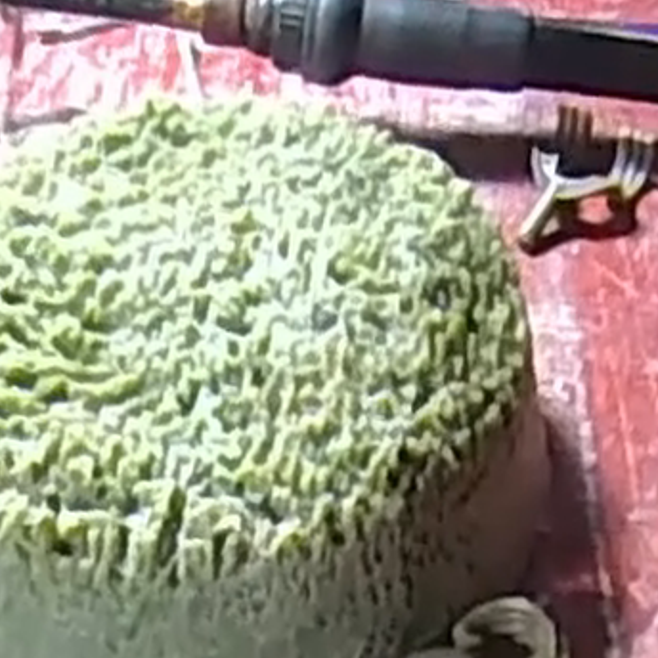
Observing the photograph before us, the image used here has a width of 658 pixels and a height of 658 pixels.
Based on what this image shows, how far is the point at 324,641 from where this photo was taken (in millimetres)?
212

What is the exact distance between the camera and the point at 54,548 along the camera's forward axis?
20.4cm

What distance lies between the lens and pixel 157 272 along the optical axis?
230mm

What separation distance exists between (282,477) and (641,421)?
0.087 metres

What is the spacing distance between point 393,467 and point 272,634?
0.029 meters

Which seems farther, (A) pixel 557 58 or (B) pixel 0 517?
(A) pixel 557 58

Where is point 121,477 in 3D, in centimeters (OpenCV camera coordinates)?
(-2.9, 2.0, 20.7)

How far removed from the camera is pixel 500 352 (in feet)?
0.745

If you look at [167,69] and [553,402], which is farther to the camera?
[167,69]

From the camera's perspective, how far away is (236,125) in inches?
10.15

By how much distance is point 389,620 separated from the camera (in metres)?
0.216

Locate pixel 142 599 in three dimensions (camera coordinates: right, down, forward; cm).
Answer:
(-2.6, 3.7, 20.4)

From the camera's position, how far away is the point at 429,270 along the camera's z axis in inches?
9.07

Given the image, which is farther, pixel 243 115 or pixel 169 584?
pixel 243 115

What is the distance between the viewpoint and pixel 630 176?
0.312m

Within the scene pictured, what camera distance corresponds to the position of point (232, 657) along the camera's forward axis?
0.690 feet

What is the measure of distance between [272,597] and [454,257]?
0.204ft

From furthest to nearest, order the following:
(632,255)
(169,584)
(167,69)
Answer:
1. (167,69)
2. (632,255)
3. (169,584)

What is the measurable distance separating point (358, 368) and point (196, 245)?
36 mm

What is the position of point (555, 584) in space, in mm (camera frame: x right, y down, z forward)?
(37, 41, 241)

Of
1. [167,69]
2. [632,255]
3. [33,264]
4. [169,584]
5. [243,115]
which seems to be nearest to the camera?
[169,584]

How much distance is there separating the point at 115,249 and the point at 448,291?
0.052 meters
